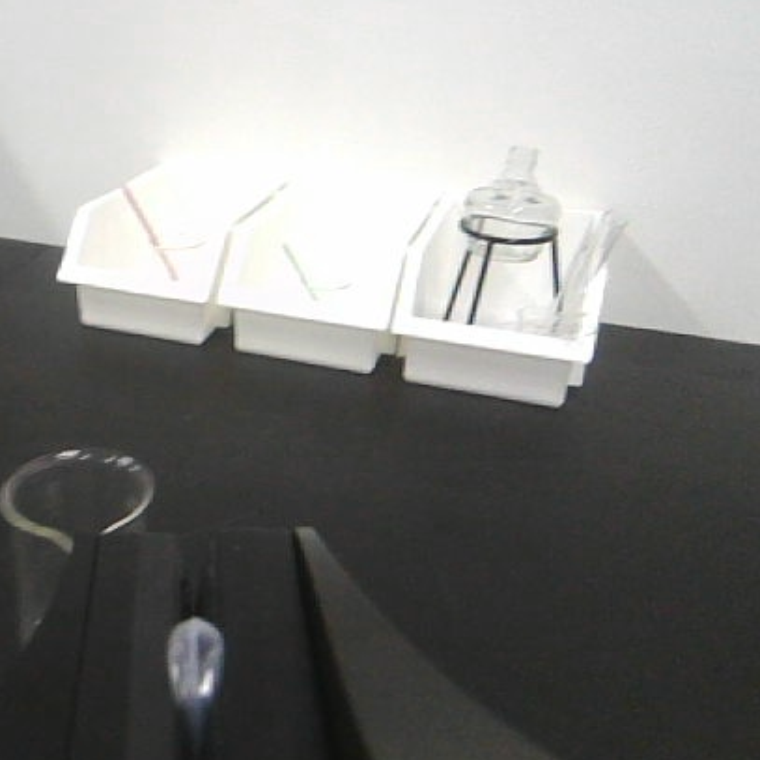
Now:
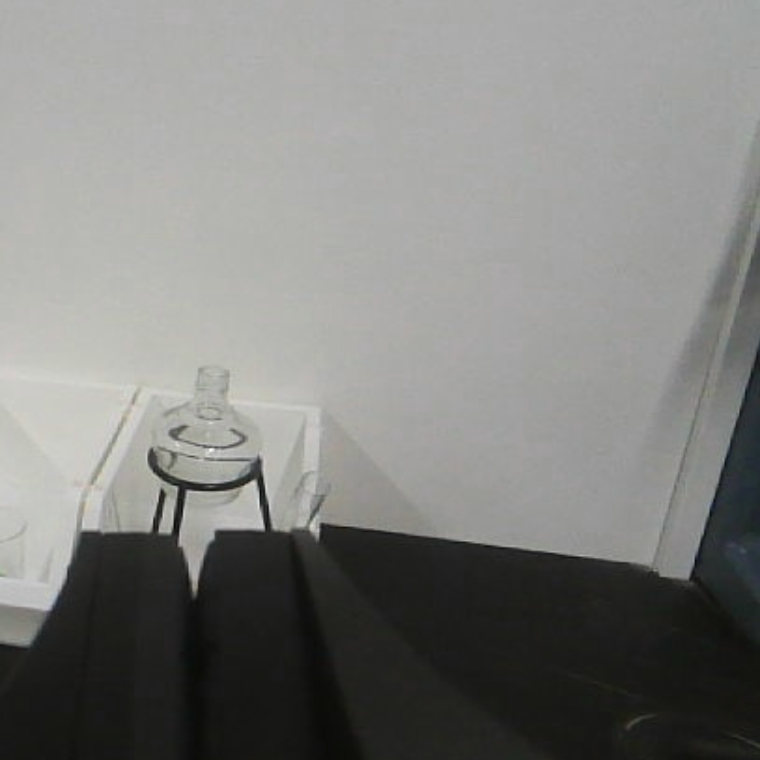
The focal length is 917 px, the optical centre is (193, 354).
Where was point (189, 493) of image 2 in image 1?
[495, 247]
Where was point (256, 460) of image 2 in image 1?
[554, 228]
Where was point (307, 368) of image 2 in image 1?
[598, 176]
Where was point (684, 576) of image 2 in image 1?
out of view
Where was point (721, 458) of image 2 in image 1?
out of view
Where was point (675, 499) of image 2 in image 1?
out of view
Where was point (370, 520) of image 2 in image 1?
[646, 320]
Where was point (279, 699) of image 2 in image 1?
on the gripper
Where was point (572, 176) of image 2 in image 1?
out of view
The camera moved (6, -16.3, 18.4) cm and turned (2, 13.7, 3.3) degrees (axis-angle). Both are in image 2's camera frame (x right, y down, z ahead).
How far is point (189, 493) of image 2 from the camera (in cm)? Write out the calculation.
In image 1: (495, 247)
Lens distortion: small
With the camera's turn undone = (495, 247) rotated by (-2, -13.7, -3.3) degrees = (260, 273)
Parallax in y = 273 - 493 = -220 px
Pixels from centre = 273 - 354 = -81 px
Depth = (focal length · move down - pixels from centre · move ahead) / parallax = (917 · (-16.3) - (-81) · 18.4) / (-220) = (-14947.1 - (-1490.4)) / (-220) = -13456.7 / (-220) = 61.2 cm
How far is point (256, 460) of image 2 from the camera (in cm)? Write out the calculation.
In image 1: (554, 228)
Lens distortion: small
With the camera's turn undone = (554, 228) rotated by (-2, -13.7, -3.3) degrees = (311, 254)
Parallax in y = 254 - 460 = -206 px
Pixels from centre = 254 - 354 = -100 px
Depth = (focal length · move down - pixels from centre · move ahead) / parallax = (917 · (-16.3) - (-100) · 18.4) / (-206) = (-14947.1 - (-1840)) / (-206) = -13107.1 / (-206) = 63.6 cm
